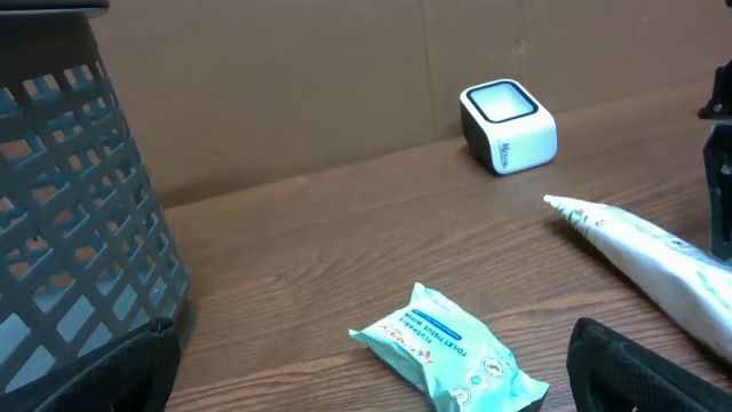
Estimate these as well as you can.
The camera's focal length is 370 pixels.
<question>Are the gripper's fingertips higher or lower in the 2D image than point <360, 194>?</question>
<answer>lower</answer>
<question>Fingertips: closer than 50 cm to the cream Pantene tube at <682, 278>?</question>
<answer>yes</answer>
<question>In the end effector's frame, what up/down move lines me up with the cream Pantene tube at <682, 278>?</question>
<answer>7.7 cm down</answer>
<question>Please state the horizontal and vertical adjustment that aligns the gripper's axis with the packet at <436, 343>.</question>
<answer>4.6 cm right and 11.9 cm down</answer>
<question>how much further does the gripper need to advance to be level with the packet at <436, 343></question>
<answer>roughly 11.2 cm</answer>
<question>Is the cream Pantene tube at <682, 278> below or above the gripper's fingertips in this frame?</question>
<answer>above</answer>
